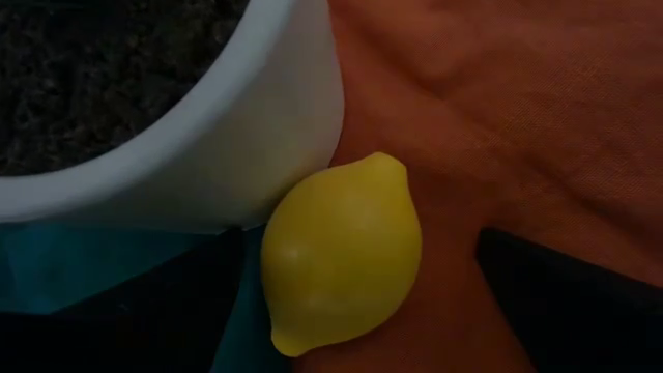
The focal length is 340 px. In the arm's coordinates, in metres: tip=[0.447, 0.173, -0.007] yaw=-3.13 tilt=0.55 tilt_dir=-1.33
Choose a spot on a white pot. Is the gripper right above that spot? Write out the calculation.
White pot: pixel (199, 176)
Spot straight below the gripper: (365, 248)
Gap right in the picture ≈ -0.026 m
Gap up in the picture ≈ 0.011 m
Picture right, in the arm's axes = (cos(yaw), sin(yaw)) = (cos(-3.13), sin(-3.13)) = (-1.000, -0.012)
Picture up, in the arm's axes = (-sin(yaw), cos(yaw)) = (0.012, -1.000)
Move = gap right × picture right + gap up × picture up = -0.026 × (-1.000, -0.012) + 0.011 × (0.012, -1.000) = (0.026, -0.011) m
Target = tip + move = (0.447, 0.173) + (0.026, -0.011) = (0.473, 0.162) m
Distance to move = √(0.026² + (-0.011)²) = 0.028 m
Lined up (within 0.02 m)? 0.028 ≥ 0.02, so no
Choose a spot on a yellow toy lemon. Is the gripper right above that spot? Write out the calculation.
Yellow toy lemon: pixel (342, 253)
Spot straight below the gripper: (365, 248)
Gap right in the picture ≈ -0.003 m
Gap up in the picture ≈ -0.002 m
Picture right, in the arm's axes = (cos(yaw), sin(yaw)) = (cos(-3.13), sin(-3.13)) = (-1.000, -0.012)
Picture up, in the arm's axes = (-sin(yaw), cos(yaw)) = (0.012, -1.000)
Move = gap right × picture right + gap up × picture up = -0.003 × (-1.000, -0.012) + (-0.002) × (0.012, -1.000) = (0.003, 0.002) m
Target = tip + move = (0.447, 0.173) + (0.003, 0.002) = (0.450, 0.175) m
Distance to move = √(0.003² + 0.002²) = 0.004 m
Lined up (within 0.02 m)? 0.004 < 0.02, so yes
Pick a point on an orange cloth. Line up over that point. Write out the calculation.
Orange cloth: pixel (505, 89)
Spot straight below the gripper: (365, 248)
Gap right in the picture ≈ 0.042 m
Gap up in the picture ≈ 0.045 m
Picture right, in the arm's axes = (cos(yaw), sin(yaw)) = (cos(-3.13), sin(-3.13)) = (-1.000, -0.012)
Picture up, in the arm's axes = (-sin(yaw), cos(yaw)) = (0.012, -1.000)
Move = gap right × picture right + gap up × picture up = 0.042 × (-1.000, -0.012) + 0.045 × (0.012, -1.000) = (-0.041, -0.046) m
Target = tip + move = (0.447, 0.173) + (-0.041, -0.046) = (0.406, 0.127) m
Distance to move = √((-0.041)² + (-0.046)²) = 0.062 m
Already lined up (within 0.02 m)? 0.062 ≥ 0.02, so no
